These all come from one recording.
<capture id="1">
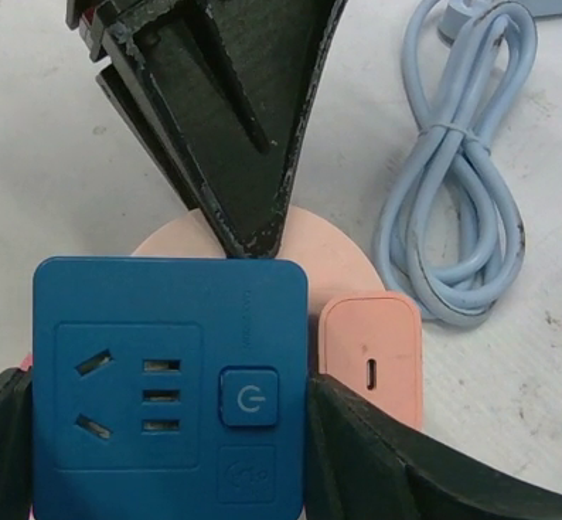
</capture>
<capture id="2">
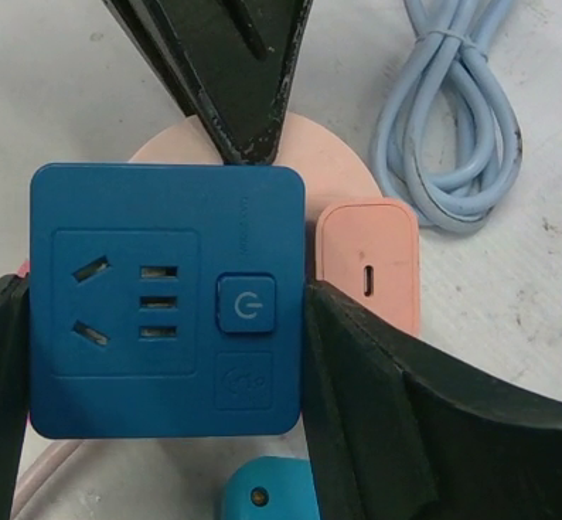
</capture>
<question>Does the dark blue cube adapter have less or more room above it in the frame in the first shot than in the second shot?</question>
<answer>more</answer>
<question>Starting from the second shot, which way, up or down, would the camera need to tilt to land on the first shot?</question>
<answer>up</answer>
